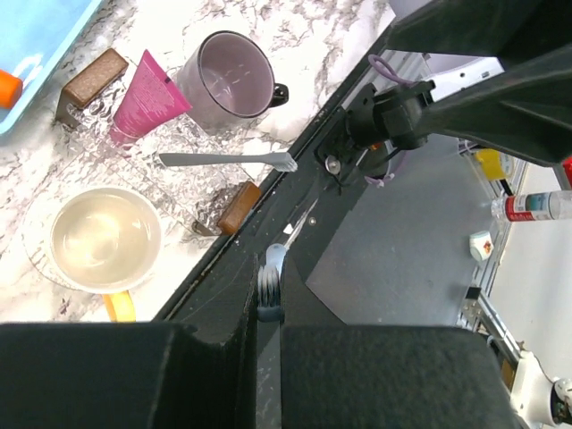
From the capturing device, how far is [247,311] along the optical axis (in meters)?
0.088

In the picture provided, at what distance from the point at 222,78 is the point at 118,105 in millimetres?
157

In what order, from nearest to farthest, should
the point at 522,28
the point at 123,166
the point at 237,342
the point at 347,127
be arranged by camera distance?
the point at 237,342, the point at 522,28, the point at 123,166, the point at 347,127

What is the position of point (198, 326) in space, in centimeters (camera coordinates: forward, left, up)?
(7.6, 2.0, -2.3)

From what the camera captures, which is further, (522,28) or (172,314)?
(172,314)

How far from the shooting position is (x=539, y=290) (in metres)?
2.274

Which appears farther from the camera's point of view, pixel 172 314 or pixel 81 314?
pixel 172 314

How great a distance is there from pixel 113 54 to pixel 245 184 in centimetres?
16.6

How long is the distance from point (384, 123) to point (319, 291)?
0.258 metres

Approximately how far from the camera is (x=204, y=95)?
337 mm

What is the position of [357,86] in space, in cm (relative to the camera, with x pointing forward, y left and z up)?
(60.5, -11.8, 23.0)

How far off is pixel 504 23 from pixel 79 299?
0.401m

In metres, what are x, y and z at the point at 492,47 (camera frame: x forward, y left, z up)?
(0.213, -0.125, 0.105)

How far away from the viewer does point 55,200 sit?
32.8 cm

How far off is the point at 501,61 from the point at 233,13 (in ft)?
1.200

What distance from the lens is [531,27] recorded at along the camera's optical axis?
0.649 ft

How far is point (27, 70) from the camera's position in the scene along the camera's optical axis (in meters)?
0.320

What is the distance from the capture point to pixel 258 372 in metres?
0.089

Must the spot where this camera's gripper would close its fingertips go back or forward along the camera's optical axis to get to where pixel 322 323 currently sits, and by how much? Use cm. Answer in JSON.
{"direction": "back", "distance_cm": 7.1}

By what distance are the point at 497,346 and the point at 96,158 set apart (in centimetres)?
92.9

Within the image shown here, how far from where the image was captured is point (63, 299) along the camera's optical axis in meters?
0.326

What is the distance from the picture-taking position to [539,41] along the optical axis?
19.5 cm

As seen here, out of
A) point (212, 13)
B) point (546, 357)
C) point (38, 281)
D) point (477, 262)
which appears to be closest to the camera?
point (38, 281)

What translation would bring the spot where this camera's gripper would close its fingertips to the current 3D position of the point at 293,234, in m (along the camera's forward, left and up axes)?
(0.345, -0.013, -0.003)

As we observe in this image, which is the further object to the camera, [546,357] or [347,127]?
[546,357]

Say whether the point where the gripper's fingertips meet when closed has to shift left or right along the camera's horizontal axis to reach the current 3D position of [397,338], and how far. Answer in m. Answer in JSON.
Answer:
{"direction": "right", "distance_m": 0.017}

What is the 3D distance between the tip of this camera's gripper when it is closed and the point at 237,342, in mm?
84
